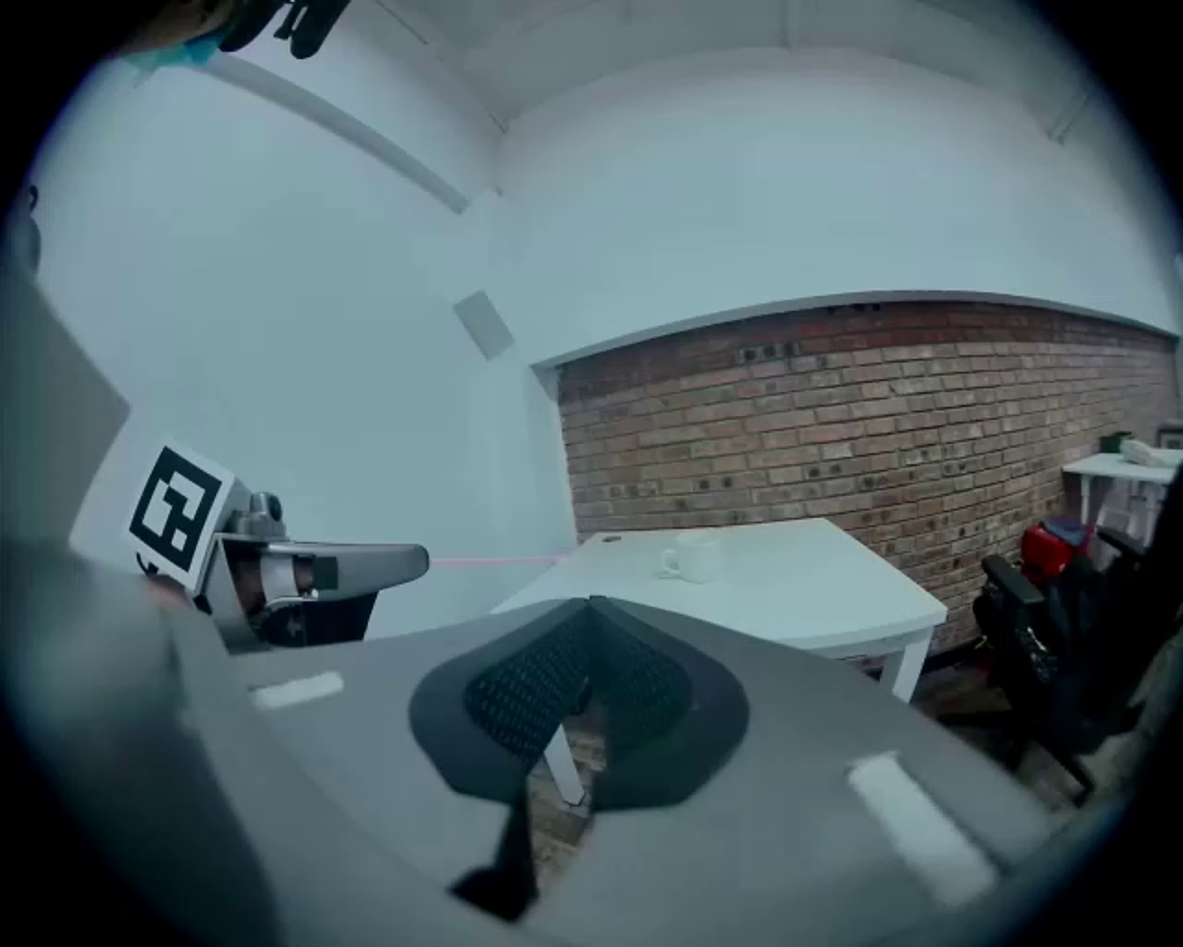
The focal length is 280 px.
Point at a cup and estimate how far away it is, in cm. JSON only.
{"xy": [695, 557], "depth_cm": 53.9}
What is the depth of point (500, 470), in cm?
99.3
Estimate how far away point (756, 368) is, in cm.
82.6
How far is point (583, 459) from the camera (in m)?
1.107
